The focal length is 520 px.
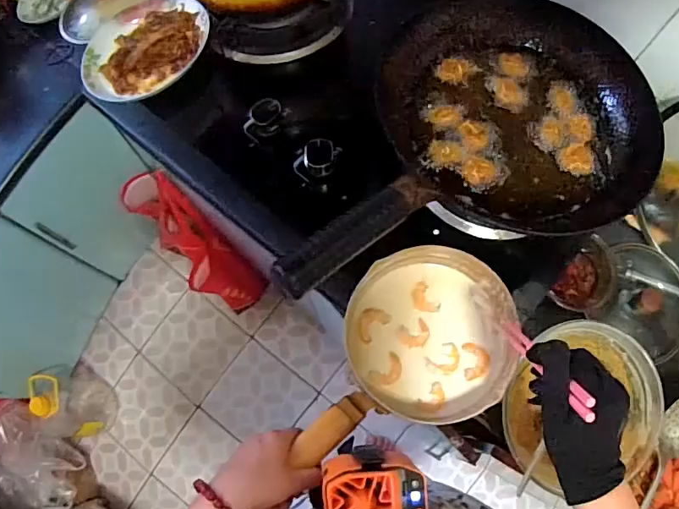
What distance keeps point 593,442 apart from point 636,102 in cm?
39.5

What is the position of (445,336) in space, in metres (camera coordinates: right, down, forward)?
(0.118, 0.090, 0.563)

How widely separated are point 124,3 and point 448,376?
84.4 cm

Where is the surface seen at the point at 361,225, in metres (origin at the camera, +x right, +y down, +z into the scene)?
(0.018, -0.023, 0.418)

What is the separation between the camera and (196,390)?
4.531ft

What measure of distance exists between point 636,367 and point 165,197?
3.045 feet

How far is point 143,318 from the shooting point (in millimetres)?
1460

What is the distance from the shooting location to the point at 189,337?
56.37 inches

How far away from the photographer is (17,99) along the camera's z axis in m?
0.919

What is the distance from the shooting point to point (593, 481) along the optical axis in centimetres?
35.0

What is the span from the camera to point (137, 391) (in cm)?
138.5

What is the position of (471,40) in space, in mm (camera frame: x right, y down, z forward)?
(148, -270, 592)

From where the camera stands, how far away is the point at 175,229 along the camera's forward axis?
109.1 centimetres

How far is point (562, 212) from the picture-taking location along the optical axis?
1.726 ft

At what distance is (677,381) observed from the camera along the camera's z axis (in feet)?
2.189
